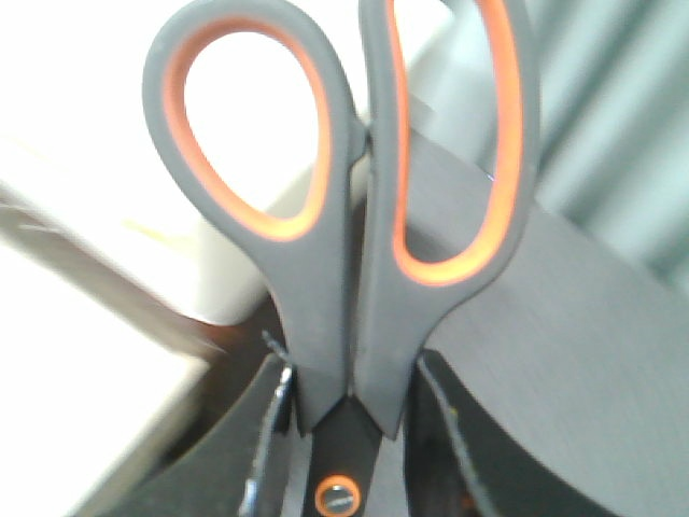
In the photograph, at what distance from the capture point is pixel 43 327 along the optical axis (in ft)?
0.991

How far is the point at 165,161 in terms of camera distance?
0.097m

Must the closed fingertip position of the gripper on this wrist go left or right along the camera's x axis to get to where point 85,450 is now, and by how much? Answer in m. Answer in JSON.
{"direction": "left", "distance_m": 0.134}

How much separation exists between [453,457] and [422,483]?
0.019 m

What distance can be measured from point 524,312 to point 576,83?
0.245 m

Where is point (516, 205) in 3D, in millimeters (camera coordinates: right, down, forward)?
(32, -8, 101)

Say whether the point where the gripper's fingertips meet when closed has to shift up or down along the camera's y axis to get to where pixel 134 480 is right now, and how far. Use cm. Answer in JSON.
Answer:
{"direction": "down", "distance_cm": 9.5}

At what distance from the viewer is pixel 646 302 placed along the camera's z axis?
24.71 inches

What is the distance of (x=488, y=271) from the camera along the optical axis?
0.102m

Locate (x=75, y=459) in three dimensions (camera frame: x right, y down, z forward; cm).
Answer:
(-13.7, 10.6, 26.6)

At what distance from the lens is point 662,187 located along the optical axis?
1.898ft

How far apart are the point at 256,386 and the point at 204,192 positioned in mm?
38

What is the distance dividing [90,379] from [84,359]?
1.3 cm

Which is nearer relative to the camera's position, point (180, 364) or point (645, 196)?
point (180, 364)

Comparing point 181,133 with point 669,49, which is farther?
point 669,49

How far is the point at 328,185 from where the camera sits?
97mm

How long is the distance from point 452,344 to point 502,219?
0.438m

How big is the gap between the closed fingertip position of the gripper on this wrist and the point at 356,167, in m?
0.054

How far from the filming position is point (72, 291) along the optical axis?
0.316 metres

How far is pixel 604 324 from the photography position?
589 millimetres

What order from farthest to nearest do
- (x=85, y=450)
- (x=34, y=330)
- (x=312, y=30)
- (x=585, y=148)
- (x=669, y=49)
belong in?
(x=585, y=148) > (x=669, y=49) > (x=34, y=330) > (x=85, y=450) > (x=312, y=30)

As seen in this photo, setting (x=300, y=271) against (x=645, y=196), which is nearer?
(x=300, y=271)

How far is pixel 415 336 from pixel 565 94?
539 mm

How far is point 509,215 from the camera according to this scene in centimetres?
10.2

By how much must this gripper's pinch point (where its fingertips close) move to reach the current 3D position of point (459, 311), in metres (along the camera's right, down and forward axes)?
(0.114, 0.035, 0.431)

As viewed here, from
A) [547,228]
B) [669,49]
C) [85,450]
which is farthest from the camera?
[547,228]

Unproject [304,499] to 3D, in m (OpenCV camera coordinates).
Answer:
(-0.010, 0.054, 0.115)
